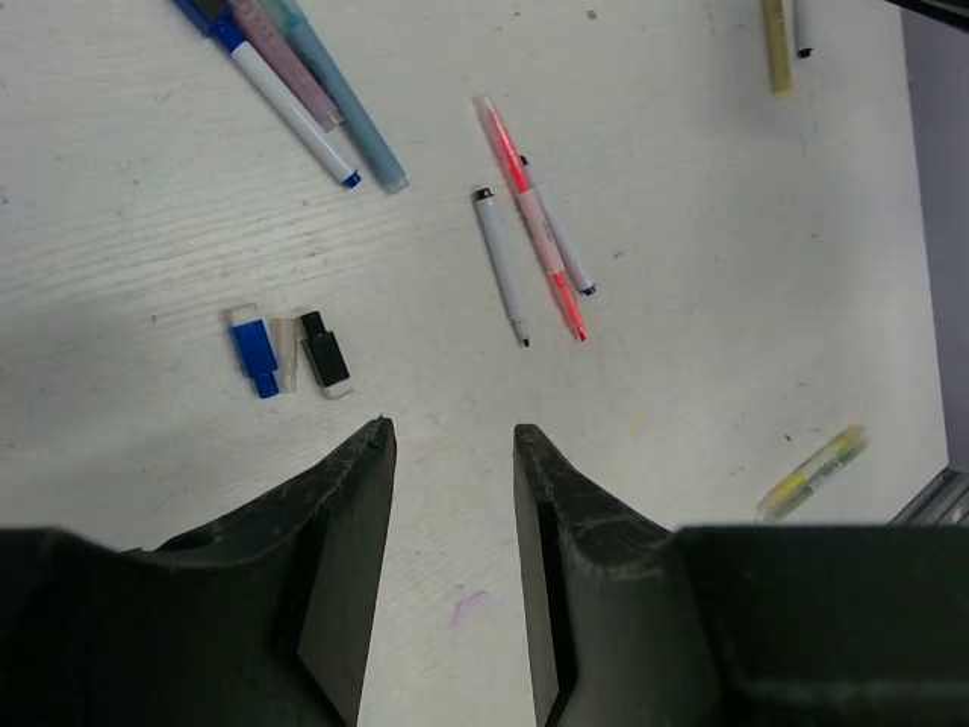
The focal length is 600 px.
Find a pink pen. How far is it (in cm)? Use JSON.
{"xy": [294, 76], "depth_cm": 25.3}
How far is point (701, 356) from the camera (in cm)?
41.7
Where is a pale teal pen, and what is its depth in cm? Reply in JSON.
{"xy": [321, 59], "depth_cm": 25.7}
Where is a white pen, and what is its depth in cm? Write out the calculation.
Pixel: (489, 215)
Edge pixels: (481, 190), (527, 345)
Apparent size = sqrt((527 - 481)^2 + (345 - 190)^2) = 162 px
Actual size: about 8.7 cm
Distance from the camera = focal length * actual size / apparent size = 600 * 8.7 / 162 = 32.2 cm
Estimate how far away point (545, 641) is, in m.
0.083
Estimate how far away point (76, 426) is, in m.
0.227
